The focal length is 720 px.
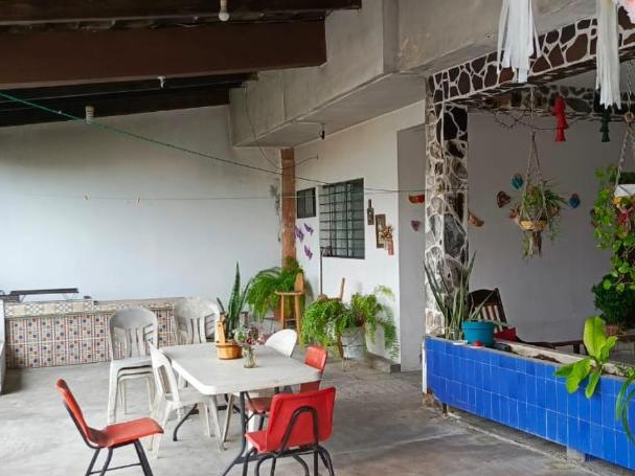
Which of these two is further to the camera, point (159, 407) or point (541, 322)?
point (541, 322)

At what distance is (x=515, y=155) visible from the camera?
7.71 metres

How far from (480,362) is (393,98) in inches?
117

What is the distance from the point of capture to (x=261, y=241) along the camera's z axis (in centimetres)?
1130

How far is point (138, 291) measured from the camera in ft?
35.3

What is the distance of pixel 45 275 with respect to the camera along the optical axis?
34.0ft

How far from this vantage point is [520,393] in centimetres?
486

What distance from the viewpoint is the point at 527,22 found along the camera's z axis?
94.8 inches

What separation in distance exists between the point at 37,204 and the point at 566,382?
26.6ft

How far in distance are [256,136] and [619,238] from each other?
5689 mm

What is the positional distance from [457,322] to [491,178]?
7.48ft

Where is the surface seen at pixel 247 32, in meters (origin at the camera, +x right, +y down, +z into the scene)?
(-0.64, -1.93, 6.94)

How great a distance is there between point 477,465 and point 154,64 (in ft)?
14.9

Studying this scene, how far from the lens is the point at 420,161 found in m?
7.85

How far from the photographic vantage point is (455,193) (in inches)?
242

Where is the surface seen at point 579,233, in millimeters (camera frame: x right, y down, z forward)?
(3051, -50, 8124)

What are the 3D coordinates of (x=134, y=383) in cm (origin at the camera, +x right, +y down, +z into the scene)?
(-192, 155, 791)

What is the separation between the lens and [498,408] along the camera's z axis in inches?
201

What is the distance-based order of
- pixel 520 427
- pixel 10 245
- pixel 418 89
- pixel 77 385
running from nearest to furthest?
pixel 520 427 → pixel 418 89 → pixel 77 385 → pixel 10 245

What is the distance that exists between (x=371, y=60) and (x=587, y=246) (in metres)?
3.76

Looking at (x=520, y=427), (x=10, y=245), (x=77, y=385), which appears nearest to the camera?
(x=520, y=427)

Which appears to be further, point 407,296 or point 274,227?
point 274,227
